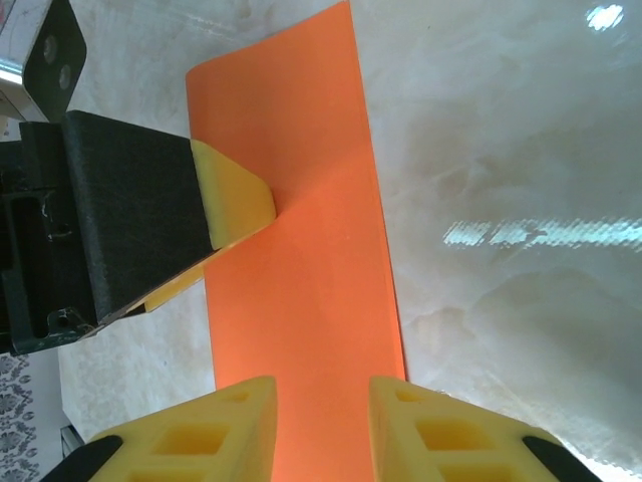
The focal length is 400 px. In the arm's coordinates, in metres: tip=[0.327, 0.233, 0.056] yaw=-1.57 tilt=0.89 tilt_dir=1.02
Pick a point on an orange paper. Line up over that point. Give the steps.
Orange paper: at (302, 295)
Going straight down, the gripper lands at: (430, 352)
Gap right in the picture ≈ -0.061 m
Gap up in the picture ≈ 0.012 m
Picture right, in the arm's axes = (cos(yaw), sin(yaw)) = (cos(-1.57), sin(-1.57)) = (0.001, -1.000)
Picture up, in the arm's axes = (-sin(yaw), cos(yaw)) = (1.000, 0.001)
Move = gap right × picture right + gap up × picture up = -0.061 × (0.001, -1.000) + 0.012 × (1.000, 0.001) = (0.012, 0.061) m
New position = tip + move = (0.327, 0.233) + (0.012, 0.061) = (0.339, 0.294) m
Distance to move = √(0.012² + 0.061²) = 0.062 m
Already lined up (within 0.02 m)? 0.062 ≥ 0.02, so no
